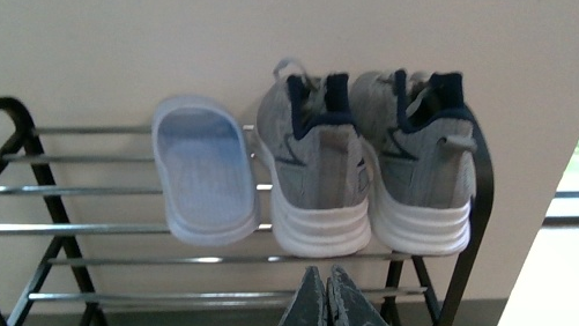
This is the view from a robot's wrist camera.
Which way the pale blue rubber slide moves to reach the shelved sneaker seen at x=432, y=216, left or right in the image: right.
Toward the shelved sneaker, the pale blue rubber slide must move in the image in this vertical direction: down.
